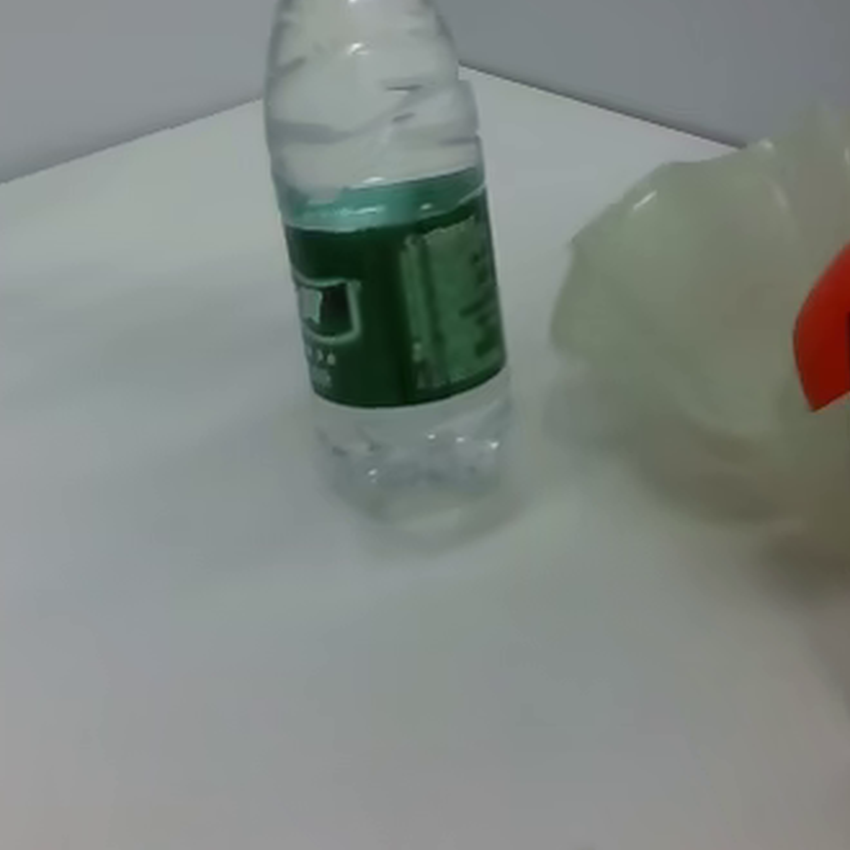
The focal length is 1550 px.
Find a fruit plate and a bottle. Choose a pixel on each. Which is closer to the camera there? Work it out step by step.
Fruit plate: at (691, 276), depth ≈ 52.0 cm
Bottle: at (372, 109), depth ≈ 41.2 cm
Compare the depths: 41.2 < 52.0
Closer to the camera: bottle
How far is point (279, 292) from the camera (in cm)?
65.5
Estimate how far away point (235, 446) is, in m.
0.537
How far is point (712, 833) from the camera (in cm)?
33.7
